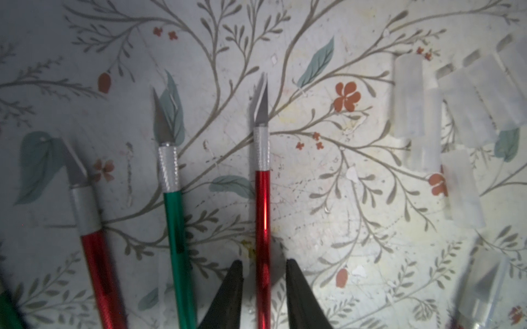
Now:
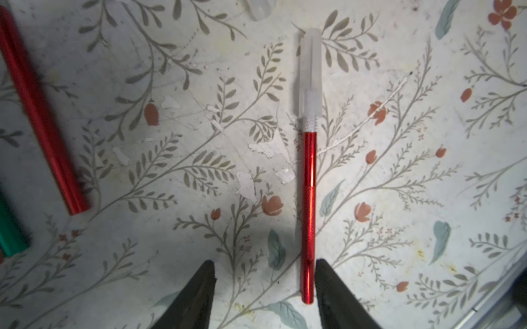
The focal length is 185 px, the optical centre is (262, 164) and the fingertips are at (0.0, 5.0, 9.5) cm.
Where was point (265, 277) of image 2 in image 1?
out of view
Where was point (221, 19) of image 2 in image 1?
[422, 212]
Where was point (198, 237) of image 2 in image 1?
out of view
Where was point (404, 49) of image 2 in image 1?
out of view
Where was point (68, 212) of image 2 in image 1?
out of view
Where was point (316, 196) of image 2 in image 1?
out of view
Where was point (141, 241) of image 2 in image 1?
out of view
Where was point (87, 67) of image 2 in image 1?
[305, 226]
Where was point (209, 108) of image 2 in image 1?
[389, 282]
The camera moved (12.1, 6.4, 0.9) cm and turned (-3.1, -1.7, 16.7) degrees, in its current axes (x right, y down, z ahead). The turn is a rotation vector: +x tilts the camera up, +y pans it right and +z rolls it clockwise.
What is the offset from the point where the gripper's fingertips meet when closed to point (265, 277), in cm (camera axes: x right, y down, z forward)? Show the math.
Same point in image 1: out of view, so can't triangulate
Depth by eye ≈ 11.1 cm
Right of the camera ≈ 0.1 cm
Down from the camera ≈ 6.4 cm
From the fingertips = (right, down, depth) − fingertips = (0.1, 6.4, 11.1) − (0.0, 5.0, 9.5) = (0.1, 1.4, 1.6) cm
Between the fingers? no
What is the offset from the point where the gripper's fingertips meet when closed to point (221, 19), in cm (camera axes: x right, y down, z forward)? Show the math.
Same point in image 1: (422, 212)
Lens distortion: small
Corrected for the turn = (422, 212) rotated by (3.1, 1.7, -16.7) degrees = (437, 153)
Shift in x = 437 − 221 = 216 px
Pixels from centre = 437 − 262 = 175 px
Depth = (focal length × move right − pixels from centre × move ahead) ÷ shift = (185 × 12.1 − 175 × 0.9) ÷ 216 = (2238.5 − 157.5) ÷ 216 = 2081 ÷ 216 = 9.6 cm
Right of the camera ≈ -2.1 cm
Down from the camera ≈ -7.1 cm
From the fingertips = (right, down, depth) − fingertips = (-2.1, -7.1, 9.6) − (0.0, 5.0, 9.5) = (-2.1, -12.1, 0.1) cm
Between the fingers? no
